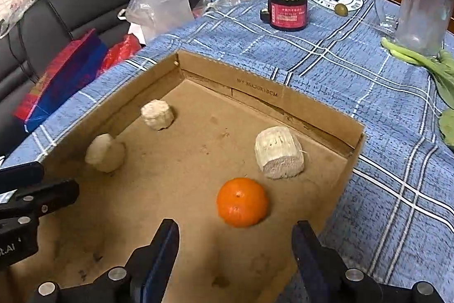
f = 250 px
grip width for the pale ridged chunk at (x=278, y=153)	3.4 centimeters
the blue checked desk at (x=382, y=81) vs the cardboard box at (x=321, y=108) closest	the cardboard box
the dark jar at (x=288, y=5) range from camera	29.4 centimeters
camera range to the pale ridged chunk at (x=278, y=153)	17.0 centimeters
